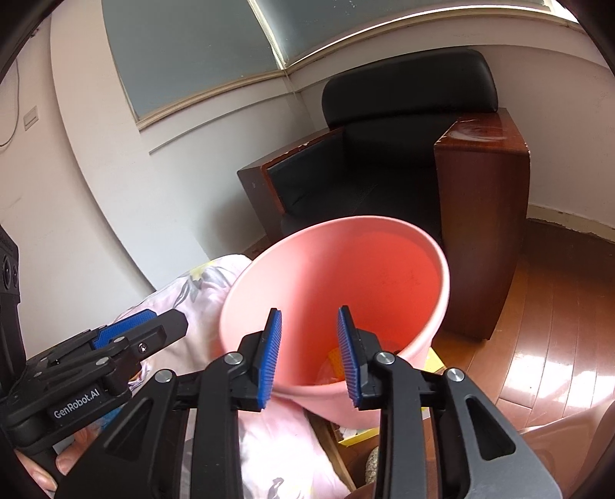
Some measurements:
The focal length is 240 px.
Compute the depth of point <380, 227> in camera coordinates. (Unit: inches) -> 11in
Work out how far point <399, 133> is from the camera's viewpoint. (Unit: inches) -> 31in
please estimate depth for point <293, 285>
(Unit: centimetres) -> 32cm
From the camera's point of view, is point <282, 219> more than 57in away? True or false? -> false
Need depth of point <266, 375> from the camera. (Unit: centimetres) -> 7cm
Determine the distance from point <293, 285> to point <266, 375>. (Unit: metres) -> 0.25m
